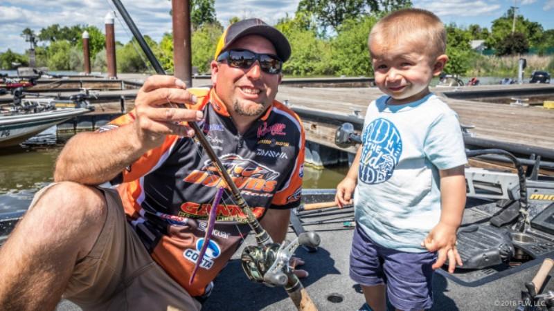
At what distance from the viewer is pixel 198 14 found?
51.8 metres

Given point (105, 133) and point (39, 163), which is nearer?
point (105, 133)

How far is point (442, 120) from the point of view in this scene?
5.54 ft

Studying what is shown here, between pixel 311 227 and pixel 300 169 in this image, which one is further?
pixel 311 227

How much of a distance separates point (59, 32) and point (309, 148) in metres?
71.4

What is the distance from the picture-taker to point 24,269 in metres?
1.38

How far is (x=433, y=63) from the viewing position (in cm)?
176

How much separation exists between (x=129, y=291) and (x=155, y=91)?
0.95 meters

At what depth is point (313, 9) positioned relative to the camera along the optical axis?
169 feet

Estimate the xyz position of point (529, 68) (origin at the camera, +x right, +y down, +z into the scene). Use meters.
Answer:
(20.32, -7.05, 33.25)

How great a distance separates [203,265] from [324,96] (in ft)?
39.6

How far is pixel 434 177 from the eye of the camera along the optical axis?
5.67 ft

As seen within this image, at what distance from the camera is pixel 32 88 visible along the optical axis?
17344mm

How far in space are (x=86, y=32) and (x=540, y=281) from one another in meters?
29.2

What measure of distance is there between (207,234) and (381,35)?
1160 millimetres

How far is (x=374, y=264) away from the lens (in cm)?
191

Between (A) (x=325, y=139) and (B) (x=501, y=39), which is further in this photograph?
(B) (x=501, y=39)

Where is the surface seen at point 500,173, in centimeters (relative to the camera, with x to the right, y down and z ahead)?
(164, 13, 304)

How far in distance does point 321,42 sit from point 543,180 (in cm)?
3138

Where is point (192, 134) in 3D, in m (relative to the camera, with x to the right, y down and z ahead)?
(-0.29, -0.07, 1.41)

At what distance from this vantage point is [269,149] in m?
2.07

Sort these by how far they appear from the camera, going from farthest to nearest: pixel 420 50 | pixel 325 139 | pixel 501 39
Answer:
pixel 501 39 → pixel 325 139 → pixel 420 50

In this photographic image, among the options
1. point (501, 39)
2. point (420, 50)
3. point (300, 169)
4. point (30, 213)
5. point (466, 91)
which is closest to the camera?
point (30, 213)
